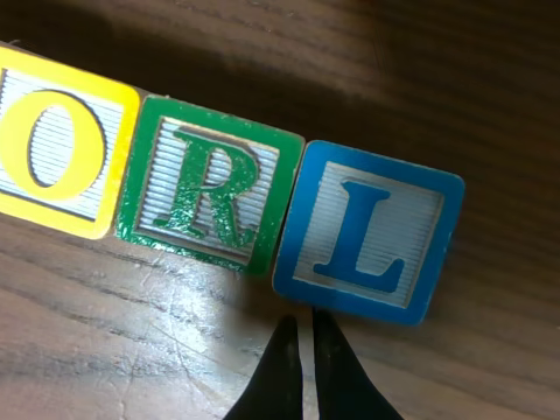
If a reach ended at the block seen at <375, 203> instead of the yellow-faced cube seen at <54, 117>, which way must the arm go to fix it, left or right?
A) right
B) left
Answer: B)
In a photo editor, should I drag the block seen at <375, 203> right or left to bring it horizontally closer to the yellow-faced cube seen at <54, 117>?
A) left
B) right
Answer: A)
If y increases upward from the bottom of the image, is the y of the block seen at <375, 203> minus the y of the yellow-faced cube seen at <54, 117> positive or negative?
A) negative
B) positive
Answer: A)
